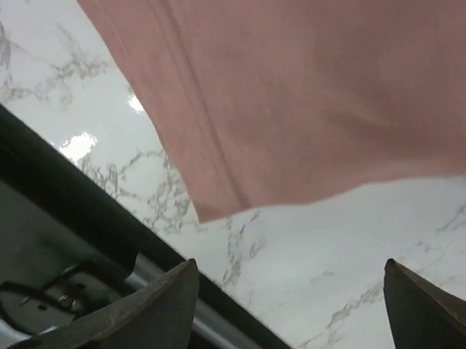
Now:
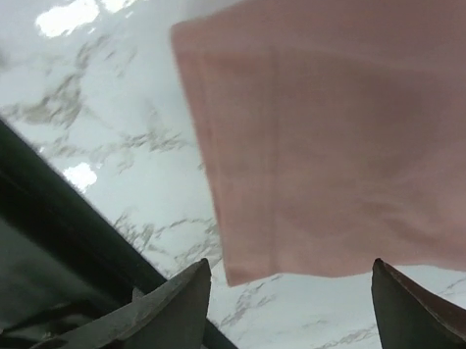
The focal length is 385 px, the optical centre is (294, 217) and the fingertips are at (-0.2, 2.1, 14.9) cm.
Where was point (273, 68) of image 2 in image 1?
out of view
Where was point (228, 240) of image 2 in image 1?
[186, 174]
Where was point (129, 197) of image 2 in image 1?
[84, 135]
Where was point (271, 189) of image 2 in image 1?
[203, 104]
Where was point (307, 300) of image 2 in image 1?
[300, 244]
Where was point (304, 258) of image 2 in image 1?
[271, 185]
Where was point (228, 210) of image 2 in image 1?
[171, 137]
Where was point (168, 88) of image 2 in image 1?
[71, 8]
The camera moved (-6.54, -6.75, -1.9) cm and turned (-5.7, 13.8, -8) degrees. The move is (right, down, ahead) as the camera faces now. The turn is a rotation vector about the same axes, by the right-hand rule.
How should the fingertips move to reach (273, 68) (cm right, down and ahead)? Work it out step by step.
In image 1: out of view, so can't triangulate
Depth ~ 13.9 cm
Right of the camera = (x - centre x) * depth / focal length = (273 - 294) * 13.9 / 385 = -0.8 cm
Down from the camera = (y - centre y) * depth / focal length = (68 - 217) * 13.9 / 385 = -5.4 cm
Offset = (right, down, depth) - fingertips = (-0.8, -5.4, 13.9) - (-0.2, 2.1, 14.9) = (-0.6, -7.5, -1.0) cm
Is that point where the fingertips would close? no
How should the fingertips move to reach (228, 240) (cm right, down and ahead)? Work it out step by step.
In image 1: (186, 174)
Lens distortion: small
Corrected for the turn = (186, 174) rotated by (5.7, -13.8, 8) degrees = (85, 104)
Shift in x = 85 - 228 = -143 px
Pixels from centre = 85 - 294 = -209 px
Depth = (focal length * move right - pixels from centre * move ahead) / shift = (385 * (-6.54) - (-209) * (-1.9)) / (-143) = (-2517.9 - 397.1) / (-143) = -2915 / (-143) = 20.4 cm
Right of the camera = (x - centre x) * depth / focal length = (228 - 294) * 20.4 / 385 = -3.5 cm
Down from the camera = (y - centre y) * depth / focal length = (240 - 217) * 20.4 / 385 = 1.2 cm
Offset = (right, down, depth) - fingertips = (-3.5, 1.2, 20.4) - (-0.2, 2.1, 14.9) = (-3.3, -0.9, 5.5) cm
Is that point where the fingertips would close? no
